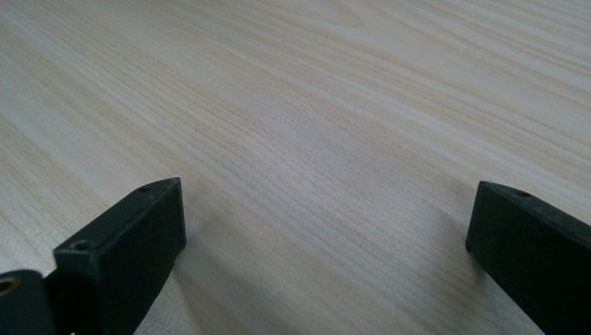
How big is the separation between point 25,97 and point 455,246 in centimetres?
18.1

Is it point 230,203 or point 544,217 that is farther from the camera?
point 230,203

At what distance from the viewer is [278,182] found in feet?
0.363

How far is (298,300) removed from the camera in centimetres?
9.3

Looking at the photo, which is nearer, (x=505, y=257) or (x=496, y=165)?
(x=505, y=257)

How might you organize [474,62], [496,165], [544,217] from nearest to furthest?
[544,217]
[496,165]
[474,62]

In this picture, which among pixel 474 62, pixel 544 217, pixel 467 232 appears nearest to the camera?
pixel 544 217

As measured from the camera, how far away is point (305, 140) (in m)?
0.118

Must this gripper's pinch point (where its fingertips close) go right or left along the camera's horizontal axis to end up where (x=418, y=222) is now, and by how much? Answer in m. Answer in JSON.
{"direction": "right", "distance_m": 0.034}

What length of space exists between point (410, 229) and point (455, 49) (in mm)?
91

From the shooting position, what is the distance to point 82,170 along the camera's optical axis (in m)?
0.114

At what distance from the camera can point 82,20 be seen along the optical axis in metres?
0.152

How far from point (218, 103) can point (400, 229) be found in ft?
0.284

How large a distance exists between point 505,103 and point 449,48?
0.118ft

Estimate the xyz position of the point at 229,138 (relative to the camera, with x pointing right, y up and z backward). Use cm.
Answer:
(-2.6, 1.2, -11.9)

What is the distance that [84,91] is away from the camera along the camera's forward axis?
131 mm

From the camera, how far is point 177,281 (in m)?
0.096

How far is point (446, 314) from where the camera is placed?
0.091 m

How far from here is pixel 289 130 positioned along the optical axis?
0.395 feet

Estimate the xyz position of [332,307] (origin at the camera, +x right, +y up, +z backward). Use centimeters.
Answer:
(1.2, -4.2, -9.2)

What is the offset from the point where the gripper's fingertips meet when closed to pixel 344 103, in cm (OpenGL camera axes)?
(1.2, 3.5, -1.4)

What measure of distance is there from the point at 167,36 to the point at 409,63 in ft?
0.375

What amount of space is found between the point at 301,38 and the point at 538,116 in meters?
0.106

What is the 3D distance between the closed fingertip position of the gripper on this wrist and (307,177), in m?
0.006

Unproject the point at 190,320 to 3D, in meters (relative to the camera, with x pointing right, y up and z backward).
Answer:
(-0.031, -0.046, -0.091)

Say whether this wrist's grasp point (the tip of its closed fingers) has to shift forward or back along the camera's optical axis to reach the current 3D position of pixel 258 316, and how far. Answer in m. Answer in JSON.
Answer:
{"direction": "back", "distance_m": 0.021}

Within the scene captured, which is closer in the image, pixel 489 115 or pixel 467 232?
pixel 467 232
